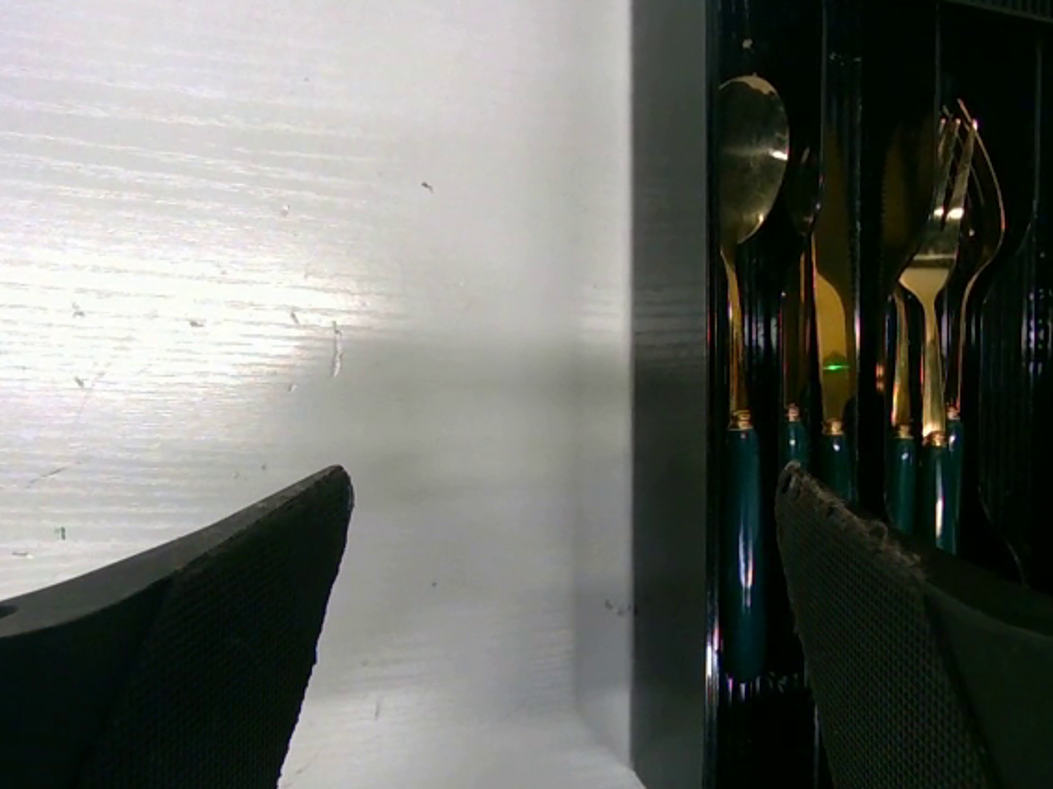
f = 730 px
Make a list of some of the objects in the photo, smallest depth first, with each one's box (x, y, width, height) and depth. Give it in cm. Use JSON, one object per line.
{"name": "gold spoon", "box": [719, 76, 70, 351], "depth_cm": 20.4}
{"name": "gold knife", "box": [812, 124, 44, 375], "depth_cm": 24.6}
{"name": "gold fork", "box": [899, 106, 76, 445], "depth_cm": 25.3}

